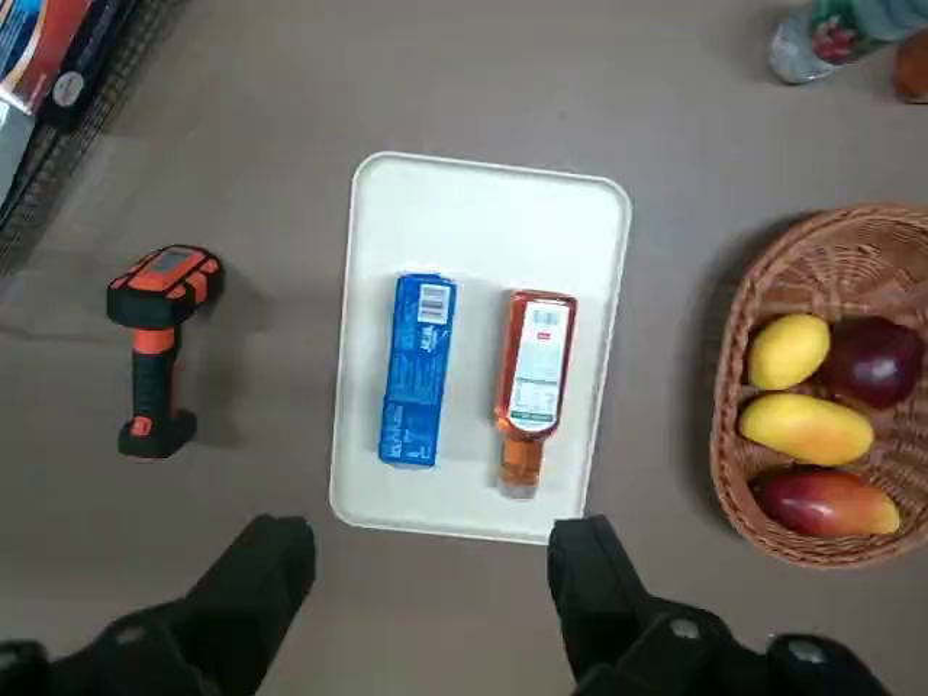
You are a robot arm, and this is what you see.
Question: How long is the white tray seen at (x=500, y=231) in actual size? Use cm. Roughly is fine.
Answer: I make the white tray seen at (x=500, y=231) about 38 cm.

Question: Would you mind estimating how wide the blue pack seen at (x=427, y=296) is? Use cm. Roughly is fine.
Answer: I'd estimate 5 cm.

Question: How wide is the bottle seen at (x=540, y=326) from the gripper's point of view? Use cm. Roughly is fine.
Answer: 6 cm or so.

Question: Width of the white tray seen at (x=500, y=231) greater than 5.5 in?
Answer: yes

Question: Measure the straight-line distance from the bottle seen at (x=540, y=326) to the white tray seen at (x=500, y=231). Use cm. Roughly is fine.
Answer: About 11 cm.

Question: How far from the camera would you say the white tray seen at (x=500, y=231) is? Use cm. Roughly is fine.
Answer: The camera is 54 cm from the white tray seen at (x=500, y=231).

